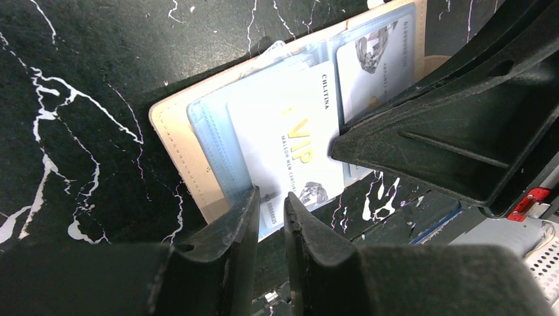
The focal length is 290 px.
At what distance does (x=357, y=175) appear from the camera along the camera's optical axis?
18.7cm

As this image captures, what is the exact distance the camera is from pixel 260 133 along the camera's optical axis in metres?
0.137

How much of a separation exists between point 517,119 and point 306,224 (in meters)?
0.109

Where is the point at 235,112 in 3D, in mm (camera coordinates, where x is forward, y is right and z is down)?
(127, -17, -21)

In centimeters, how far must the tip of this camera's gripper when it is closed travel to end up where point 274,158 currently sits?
1.9

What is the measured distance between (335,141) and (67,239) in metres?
0.134

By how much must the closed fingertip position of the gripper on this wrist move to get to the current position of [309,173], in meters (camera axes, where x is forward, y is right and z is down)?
(0.014, 0.022, -0.010)

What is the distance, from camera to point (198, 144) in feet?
0.413

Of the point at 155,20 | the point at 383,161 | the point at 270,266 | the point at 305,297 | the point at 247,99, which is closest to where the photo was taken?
the point at 305,297

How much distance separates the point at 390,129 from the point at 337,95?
0.106 ft

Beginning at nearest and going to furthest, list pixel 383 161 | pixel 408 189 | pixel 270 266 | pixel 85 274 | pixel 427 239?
pixel 85 274, pixel 383 161, pixel 270 266, pixel 408 189, pixel 427 239

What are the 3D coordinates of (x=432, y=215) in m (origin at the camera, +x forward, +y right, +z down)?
(0.301, 0.169, 0.058)

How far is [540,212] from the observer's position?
12.7 centimetres

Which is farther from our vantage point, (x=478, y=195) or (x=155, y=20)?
(x=478, y=195)

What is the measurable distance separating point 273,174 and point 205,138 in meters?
0.043

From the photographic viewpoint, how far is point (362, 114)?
0.166 metres

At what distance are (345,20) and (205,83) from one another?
0.078m

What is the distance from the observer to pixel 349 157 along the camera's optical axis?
155 millimetres

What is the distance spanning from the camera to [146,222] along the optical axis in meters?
0.134

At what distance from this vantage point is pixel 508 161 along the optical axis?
127mm

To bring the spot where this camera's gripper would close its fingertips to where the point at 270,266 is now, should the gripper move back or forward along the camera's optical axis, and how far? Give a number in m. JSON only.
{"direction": "forward", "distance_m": 0.049}

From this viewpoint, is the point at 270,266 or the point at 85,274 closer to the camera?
the point at 85,274

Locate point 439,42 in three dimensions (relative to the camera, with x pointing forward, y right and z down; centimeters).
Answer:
(18.5, 10.8, -7.8)

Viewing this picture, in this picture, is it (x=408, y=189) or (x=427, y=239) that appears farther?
(x=427, y=239)

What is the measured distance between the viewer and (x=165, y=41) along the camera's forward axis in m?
0.106

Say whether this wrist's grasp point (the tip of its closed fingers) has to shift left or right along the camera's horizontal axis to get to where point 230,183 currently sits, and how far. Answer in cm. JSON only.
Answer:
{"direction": "left", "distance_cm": 2.0}

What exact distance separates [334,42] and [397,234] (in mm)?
212
